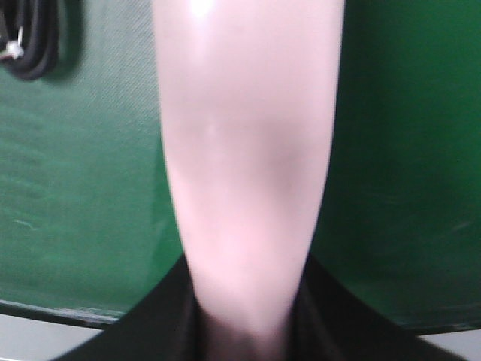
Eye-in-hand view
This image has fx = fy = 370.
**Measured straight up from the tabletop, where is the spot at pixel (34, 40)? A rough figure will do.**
24 millimetres.

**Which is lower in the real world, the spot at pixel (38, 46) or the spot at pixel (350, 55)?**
The spot at pixel (350, 55).

